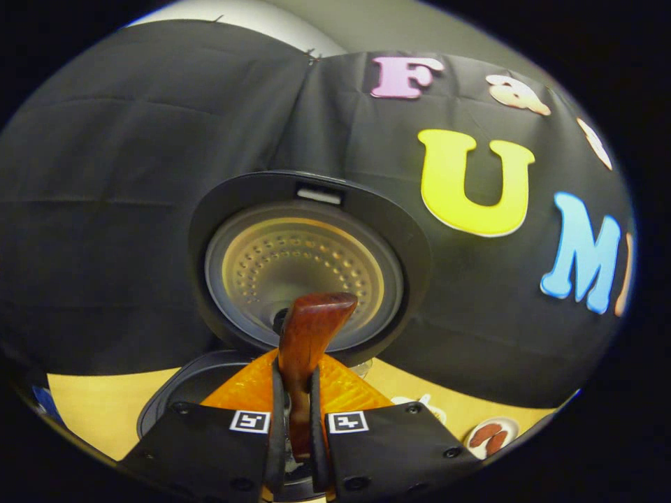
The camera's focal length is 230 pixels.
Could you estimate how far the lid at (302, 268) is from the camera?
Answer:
17.9 cm.
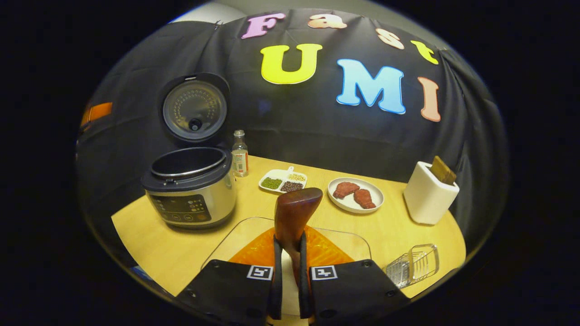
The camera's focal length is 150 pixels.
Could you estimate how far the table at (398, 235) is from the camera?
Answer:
26.4 cm.
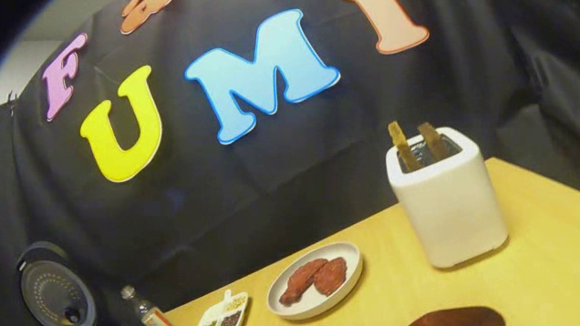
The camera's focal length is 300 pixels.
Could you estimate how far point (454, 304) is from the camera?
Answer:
25.9 cm.
